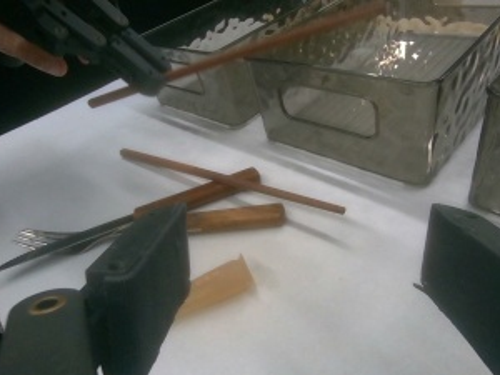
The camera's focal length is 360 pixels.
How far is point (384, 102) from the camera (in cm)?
21.7
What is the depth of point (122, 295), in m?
0.065
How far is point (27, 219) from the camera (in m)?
0.313
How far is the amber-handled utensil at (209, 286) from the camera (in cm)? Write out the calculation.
Actual size ~ 1.9 cm
Opposite edges: (203, 274), (217, 302)
Apparent size = sqrt((217 - 203)**2 + (302 - 274)**2) = 31 px
Depth = focal length * actual size / apparent size = 360 * 1.9 / 31 = 22.1 cm
